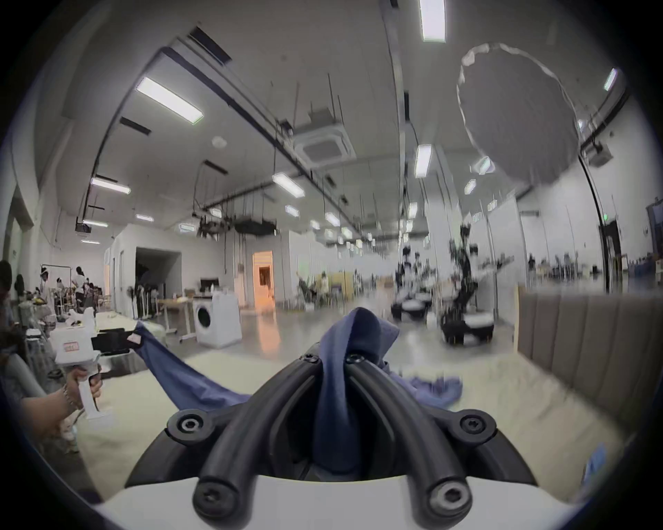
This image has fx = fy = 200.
Can you tell how far point (301, 220) is from the camera in meters?

8.58

Estimate the distance from the camera to point (218, 136). [meters]

4.21

what is distance of point (473, 322) to the camera
[meters]

1.90

Looking at this photo, what's the depth of point (344, 105) in meters?

3.90

Is it the case that point (418, 301) is closer to the camera than point (262, 221)? (yes/no)

yes

please estimate depth for point (286, 104)
[meters]

3.71

Roughly how far is point (218, 136) from point (473, 322) in the actual scene in meters?

7.01

Using depth, how far is point (286, 104) from point (301, 220) in meters?

5.25

